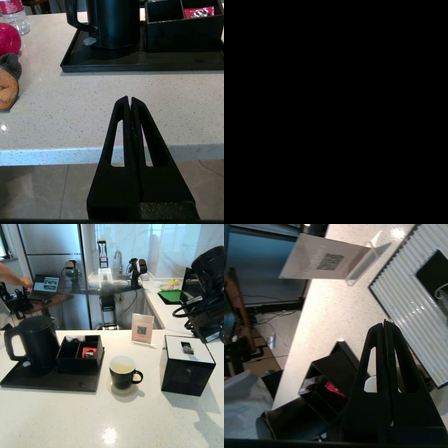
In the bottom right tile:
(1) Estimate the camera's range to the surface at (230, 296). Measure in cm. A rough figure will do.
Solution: Estimated at 129 centimetres.
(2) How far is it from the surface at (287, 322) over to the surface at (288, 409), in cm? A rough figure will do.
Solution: 186 centimetres or so.
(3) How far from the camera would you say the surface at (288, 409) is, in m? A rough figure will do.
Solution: Its depth is about 0.55 metres.
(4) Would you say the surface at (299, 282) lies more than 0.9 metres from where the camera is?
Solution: Yes
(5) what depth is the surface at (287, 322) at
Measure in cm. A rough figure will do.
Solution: Close to 234 centimetres.
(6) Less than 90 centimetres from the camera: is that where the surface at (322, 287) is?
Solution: Yes
